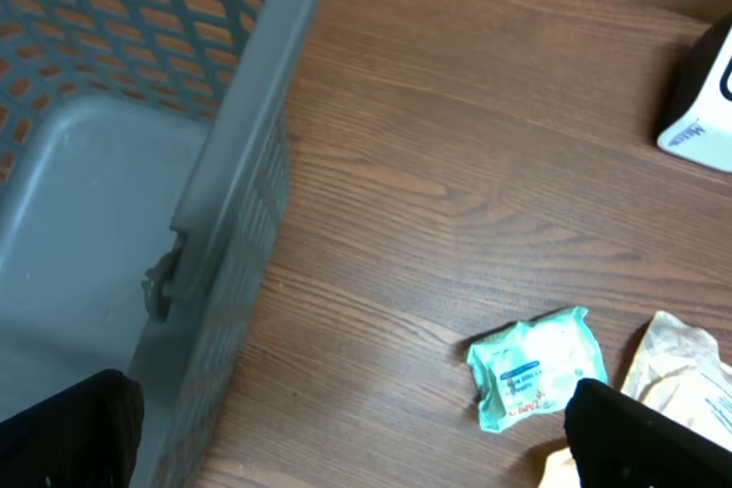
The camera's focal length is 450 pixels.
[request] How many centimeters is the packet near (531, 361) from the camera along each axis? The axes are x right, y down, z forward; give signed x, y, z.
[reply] (14.9, 9.9, 36.6)
